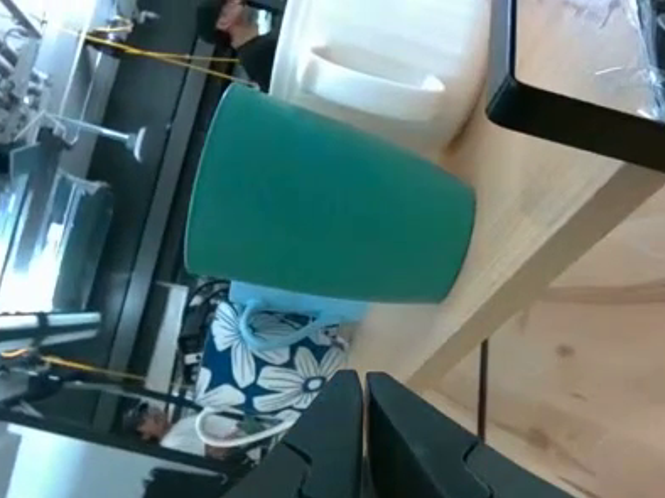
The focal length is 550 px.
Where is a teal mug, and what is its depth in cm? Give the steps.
Pixel: (331, 216)
Opposite edges: (311, 294), (352, 129)
Span in pixels = sqrt((352 - 311)^2 + (294 - 129)^2) = 170 px
Real span ≈ 6.9 cm
Depth = focal length * real span / span in pixels = 550 * 6.9 / 170 = 22.3 cm
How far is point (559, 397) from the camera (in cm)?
37.8
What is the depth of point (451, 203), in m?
0.219
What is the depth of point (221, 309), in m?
0.416
